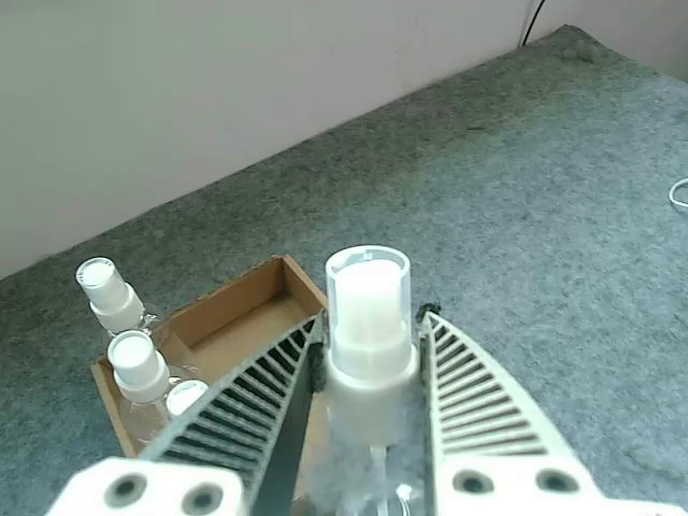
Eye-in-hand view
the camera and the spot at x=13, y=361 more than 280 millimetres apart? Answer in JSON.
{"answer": true}
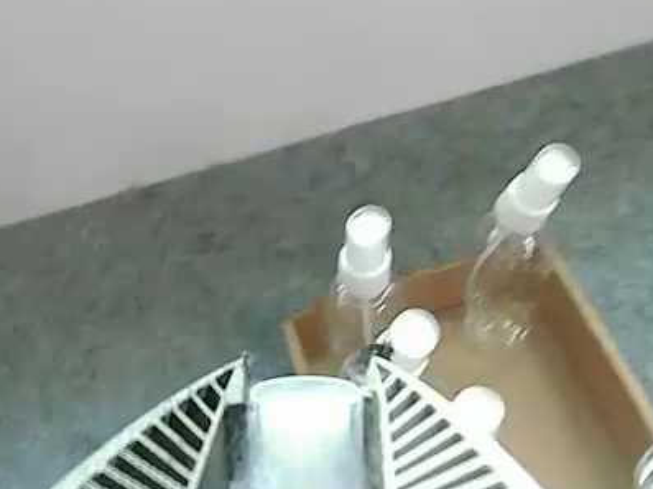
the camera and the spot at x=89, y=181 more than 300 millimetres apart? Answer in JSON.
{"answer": true}
